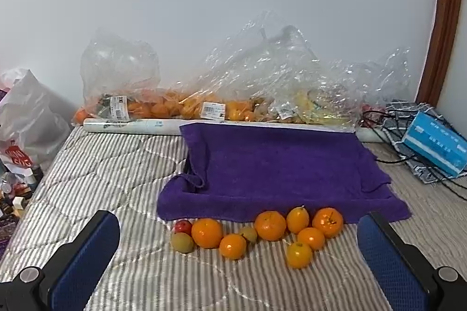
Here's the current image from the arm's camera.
Given the location of the red fruit at pixel <182, 225>, what camera-frame translation (left/right, up/down, forward/back) would bring the oval orange fruit at pixel <206, 231> to it? Round it. Answer: 3 cm to the left; 0 cm up; 2 cm forward.
Can you tell me if the oval orange fruit at pixel <206, 231> is narrow enough for a gripper that opens to 7.3 cm? Answer: Yes.
